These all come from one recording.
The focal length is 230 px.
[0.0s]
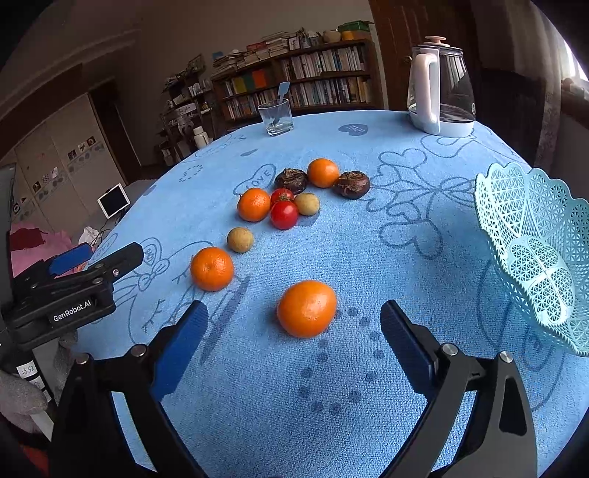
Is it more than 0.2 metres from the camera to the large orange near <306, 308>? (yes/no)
no
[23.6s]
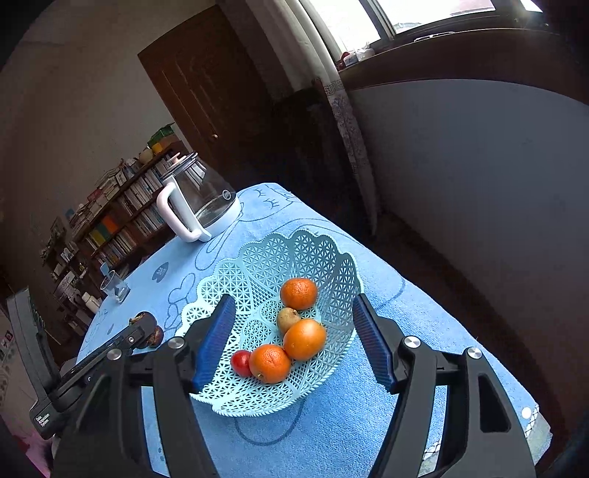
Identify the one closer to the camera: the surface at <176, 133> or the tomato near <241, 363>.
the tomato near <241, 363>
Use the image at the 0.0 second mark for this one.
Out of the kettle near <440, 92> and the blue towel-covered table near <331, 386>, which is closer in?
the blue towel-covered table
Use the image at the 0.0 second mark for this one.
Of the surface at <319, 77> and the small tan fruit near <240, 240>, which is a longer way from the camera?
the surface at <319, 77>
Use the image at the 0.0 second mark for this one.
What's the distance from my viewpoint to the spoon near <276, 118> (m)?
around 0.454 metres
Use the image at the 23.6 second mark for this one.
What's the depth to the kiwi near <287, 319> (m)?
around 0.211 metres
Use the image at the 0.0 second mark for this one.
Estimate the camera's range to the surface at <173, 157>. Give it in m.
around 2.820 metres
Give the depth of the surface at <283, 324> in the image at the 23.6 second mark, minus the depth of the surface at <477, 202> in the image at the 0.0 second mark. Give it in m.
0.093 metres
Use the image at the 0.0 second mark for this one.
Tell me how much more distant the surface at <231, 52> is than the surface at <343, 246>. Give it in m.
around 1.334 metres
